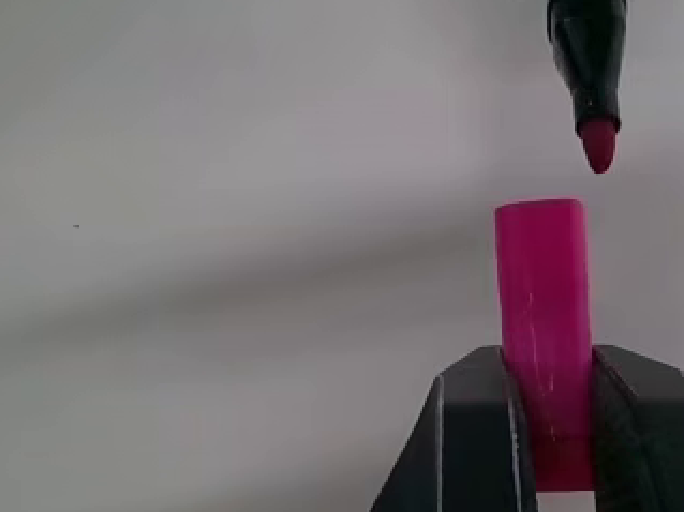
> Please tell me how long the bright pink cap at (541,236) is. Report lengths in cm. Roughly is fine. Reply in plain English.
The true length of the bright pink cap at (541,236), not its pixel size, is 3cm.
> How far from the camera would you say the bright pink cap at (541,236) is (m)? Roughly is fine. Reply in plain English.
The estimated depth of the bright pink cap at (541,236) from the camera is 0.10m.
